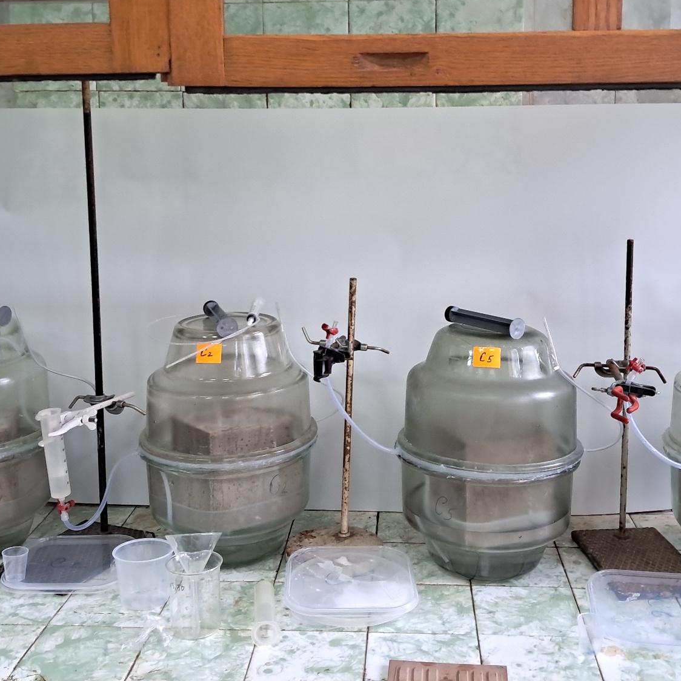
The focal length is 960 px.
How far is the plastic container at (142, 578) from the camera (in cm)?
142.9
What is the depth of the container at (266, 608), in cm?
136.3
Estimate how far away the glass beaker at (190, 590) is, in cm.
134.7
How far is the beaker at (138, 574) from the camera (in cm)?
142.9
